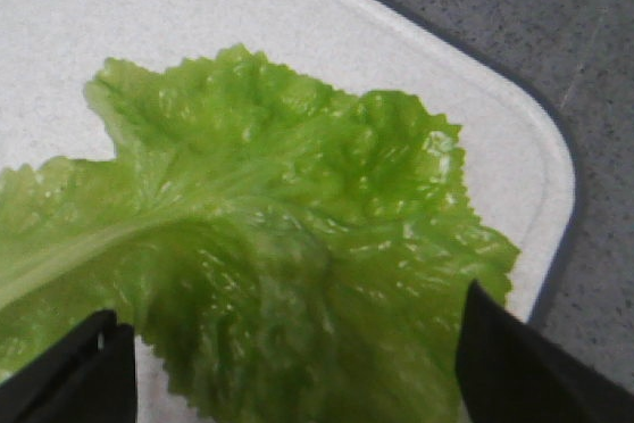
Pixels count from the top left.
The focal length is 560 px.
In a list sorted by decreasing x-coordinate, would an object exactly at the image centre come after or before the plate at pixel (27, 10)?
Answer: before
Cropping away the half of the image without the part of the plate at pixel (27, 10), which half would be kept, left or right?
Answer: left
